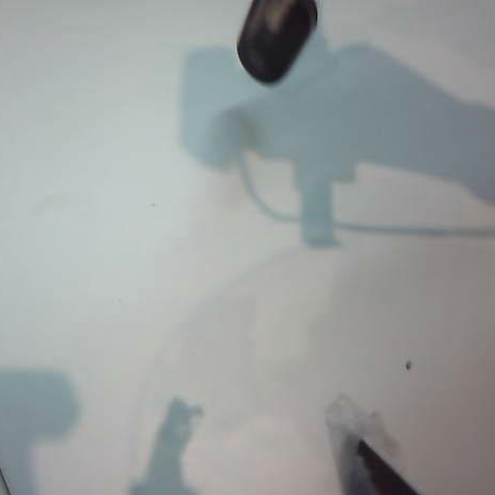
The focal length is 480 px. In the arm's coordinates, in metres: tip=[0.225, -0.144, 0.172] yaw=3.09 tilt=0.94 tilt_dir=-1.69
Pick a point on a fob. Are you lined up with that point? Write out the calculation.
Fob: pixel (276, 36)
Going straight down, the gripper lands at: (147, 465)
Offset right in the image ≈ 0.047 m
Offset up in the image ≈ 0.177 m
Image right, in the arm's axes = (cos(yaw), sin(yaw)) = (cos(3.09), sin(3.09)) = (-0.999, 0.052)
Image up, in the arm's axes = (-sin(yaw), cos(yaw)) = (-0.052, -0.999)
Move = offset right × image right + offset up × image up = 0.047 × (-0.999, 0.052) + 0.177 × (-0.052, -0.999) = (-0.056, -0.174) m
New position = tip + move = (0.225, -0.144) + (-0.056, -0.174) = (0.169, -0.318) m
Distance to move = √((-0.056)² + (-0.174)²) = 0.183 m
Lined up (within 0.02 m)? 0.183 ≥ 0.02, so no
